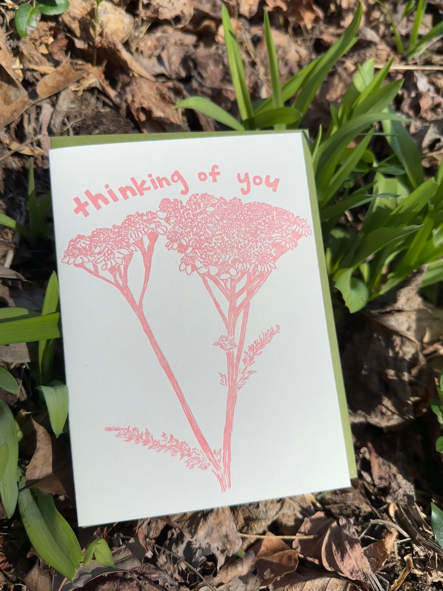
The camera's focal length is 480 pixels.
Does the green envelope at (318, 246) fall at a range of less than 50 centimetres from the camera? Yes
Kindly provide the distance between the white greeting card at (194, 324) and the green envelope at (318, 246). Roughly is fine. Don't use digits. Seven centimetres
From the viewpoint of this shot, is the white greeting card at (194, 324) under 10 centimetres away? No
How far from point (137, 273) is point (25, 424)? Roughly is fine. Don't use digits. Nine centimetres
